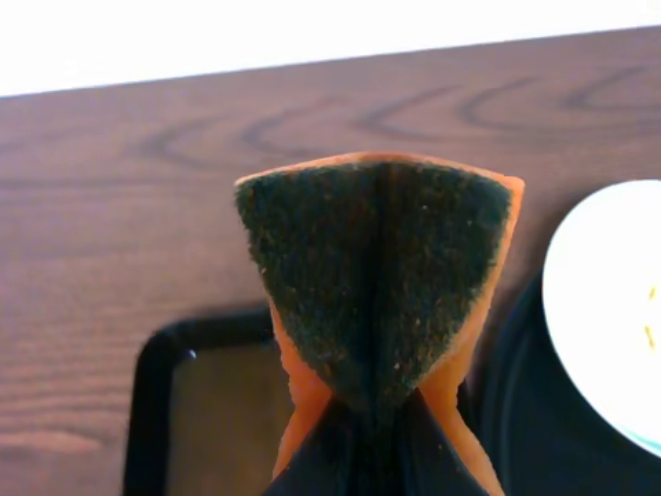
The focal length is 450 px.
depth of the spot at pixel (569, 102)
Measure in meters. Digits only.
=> 0.406
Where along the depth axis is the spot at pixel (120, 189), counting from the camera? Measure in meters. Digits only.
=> 0.393
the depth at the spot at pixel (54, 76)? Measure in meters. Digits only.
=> 0.456
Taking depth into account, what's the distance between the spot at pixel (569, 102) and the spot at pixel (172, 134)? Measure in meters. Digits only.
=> 0.373
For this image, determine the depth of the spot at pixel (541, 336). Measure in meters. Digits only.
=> 0.287
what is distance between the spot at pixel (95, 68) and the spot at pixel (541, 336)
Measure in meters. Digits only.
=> 0.464
